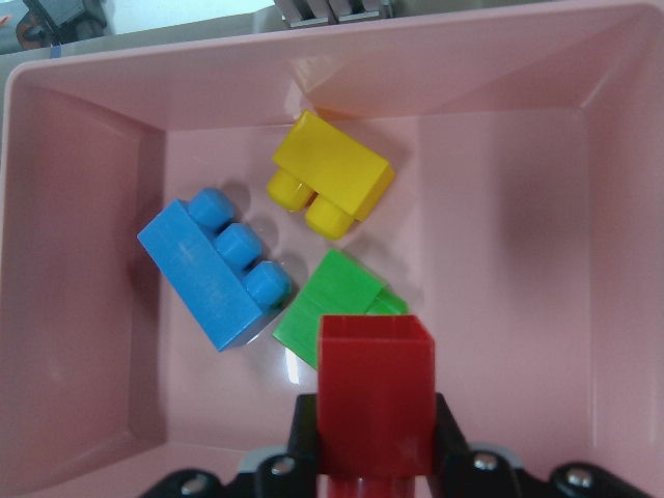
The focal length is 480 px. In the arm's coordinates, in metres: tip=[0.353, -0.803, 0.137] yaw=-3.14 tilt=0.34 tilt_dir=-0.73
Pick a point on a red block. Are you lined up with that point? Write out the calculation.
Red block: at (377, 389)
Spot straight below the gripper: (413, 368)
Offset right in the image: about 0.008 m (as if seen from straight overhead; perspective puts the point's pixel left of the landing spot)
Offset up in the image: about 0.016 m (as if seen from straight overhead; perspective puts the point's pixel below the landing spot)
Image right, in the arm's axes = (cos(yaw), sin(yaw)) = (cos(-3.14), sin(-3.14)) = (-1.000, -0.002)
Image up, in the arm's axes = (-sin(yaw), cos(yaw)) = (0.002, -1.000)
Move = offset right * image right + offset up * image up = 0.008 * (-1.000, -0.002) + 0.016 * (0.002, -1.000) = (-0.008, -0.016) m
Target = tip + move = (0.353, -0.803) + (-0.008, -0.016) = (0.345, -0.819) m
Distance to move = sqrt((-0.008)^2 + (-0.016)^2) = 0.018 m
Lined up (within 0.02 m)? 0.018 < 0.02, so yes
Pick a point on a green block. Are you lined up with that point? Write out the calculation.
Green block: at (339, 287)
Spot straight below the gripper: (413, 368)
Offset right in the image: about -0.036 m
Offset up in the image: about 0.049 m
Image right, in the arm's axes = (cos(yaw), sin(yaw)) = (cos(-3.14), sin(-3.14)) = (-1.000, -0.002)
Image up, in the arm's axes = (-sin(yaw), cos(yaw)) = (0.002, -1.000)
Move = offset right * image right + offset up * image up = -0.036 * (-1.000, -0.002) + 0.049 * (0.002, -1.000) = (0.036, -0.049) m
Target = tip + move = (0.353, -0.803) + (0.036, -0.049) = (0.389, -0.852) m
Distance to move = sqrt(0.036^2 + (-0.049)^2) = 0.061 m
Lined up (within 0.02 m)? 0.061 >= 0.02, so no
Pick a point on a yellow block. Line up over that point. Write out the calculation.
Yellow block: at (322, 161)
Spot straight below the gripper: (413, 368)
Offset right in the image: about -0.043 m
Offset up in the image: about 0.122 m
Image right, in the arm's axes = (cos(yaw), sin(yaw)) = (cos(-3.14), sin(-3.14)) = (-1.000, -0.002)
Image up, in the arm's axes = (-sin(yaw), cos(yaw)) = (0.002, -1.000)
Move = offset right * image right + offset up * image up = -0.043 * (-1.000, -0.002) + 0.122 * (0.002, -1.000) = (0.043, -0.122) m
Target = tip + move = (0.353, -0.803) + (0.043, -0.122) = (0.396, -0.925) m
Distance to move = sqrt(0.043^2 + (-0.122)^2) = 0.129 m
Already lined up (within 0.02 m)? 0.129 >= 0.02, so no
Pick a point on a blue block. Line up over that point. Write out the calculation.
Blue block: at (203, 254)
Spot straight below the gripper: (413, 368)
Offset right in the image: about -0.119 m
Offset up in the image: about 0.071 m
Image right, in the arm's axes = (cos(yaw), sin(yaw)) = (cos(-3.14), sin(-3.14)) = (-1.000, -0.002)
Image up, in the arm's axes = (-sin(yaw), cos(yaw)) = (0.002, -1.000)
Move = offset right * image right + offset up * image up = -0.119 * (-1.000, -0.002) + 0.071 * (0.002, -1.000) = (0.119, -0.071) m
Target = tip + move = (0.353, -0.803) + (0.119, -0.071) = (0.472, -0.874) m
Distance to move = sqrt(0.119^2 + (-0.071)^2) = 0.139 m
Already lined up (within 0.02 m)? 0.139 >= 0.02, so no
